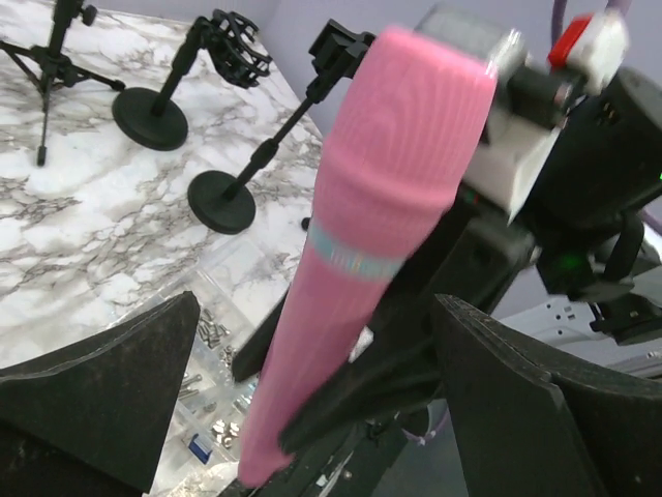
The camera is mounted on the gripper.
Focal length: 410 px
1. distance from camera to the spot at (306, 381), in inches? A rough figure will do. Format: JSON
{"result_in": 7}
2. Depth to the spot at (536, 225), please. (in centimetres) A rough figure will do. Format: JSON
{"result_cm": 23}
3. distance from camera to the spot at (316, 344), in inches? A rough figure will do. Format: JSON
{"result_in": 6}
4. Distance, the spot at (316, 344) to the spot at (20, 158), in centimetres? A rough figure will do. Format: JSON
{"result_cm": 49}
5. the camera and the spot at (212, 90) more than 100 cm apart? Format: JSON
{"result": false}
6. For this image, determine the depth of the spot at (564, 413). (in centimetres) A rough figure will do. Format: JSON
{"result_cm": 6}
